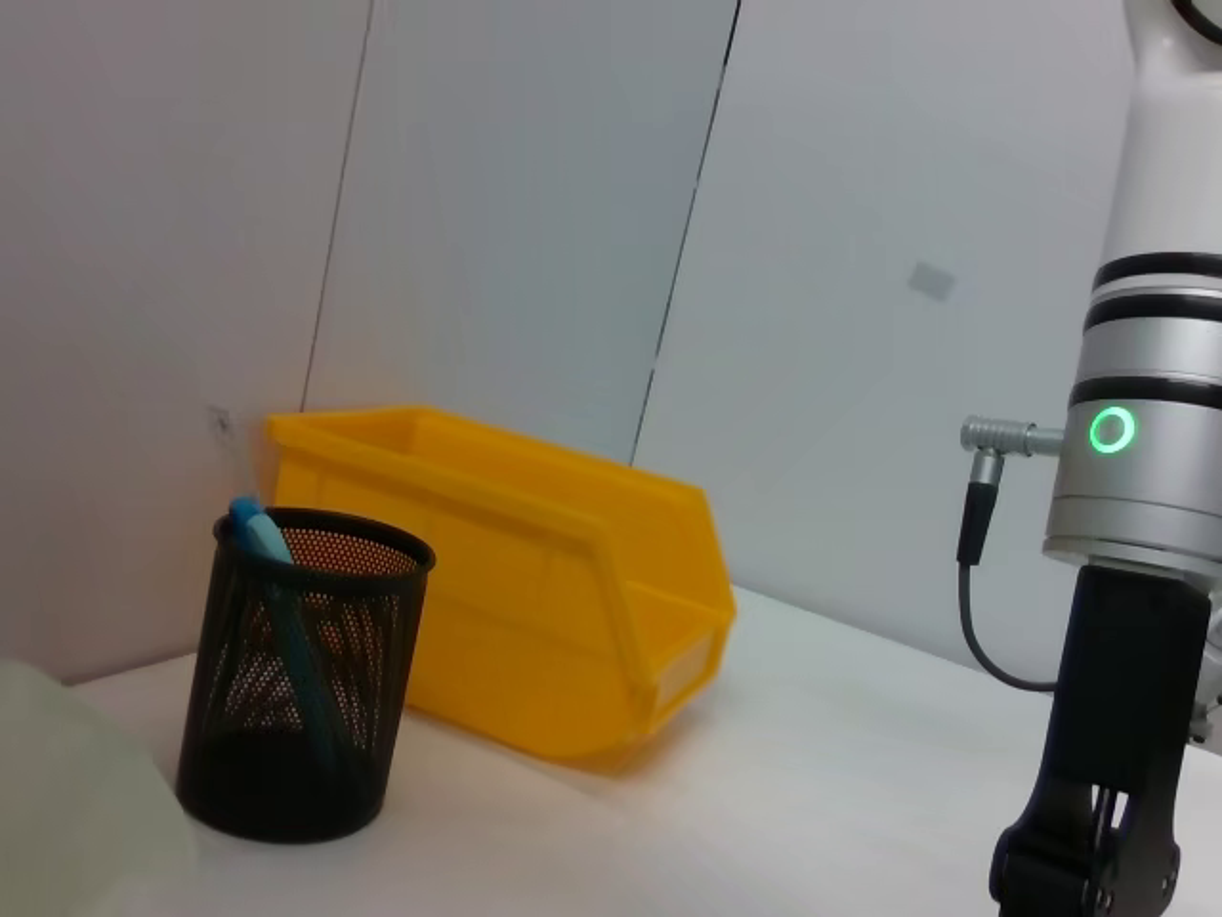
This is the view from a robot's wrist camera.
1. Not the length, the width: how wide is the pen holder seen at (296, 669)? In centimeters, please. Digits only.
7.7
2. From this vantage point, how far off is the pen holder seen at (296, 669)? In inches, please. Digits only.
16.3
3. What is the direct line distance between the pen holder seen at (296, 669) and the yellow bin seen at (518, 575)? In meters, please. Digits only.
0.129
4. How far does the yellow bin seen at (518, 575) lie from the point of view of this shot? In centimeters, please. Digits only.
51.9
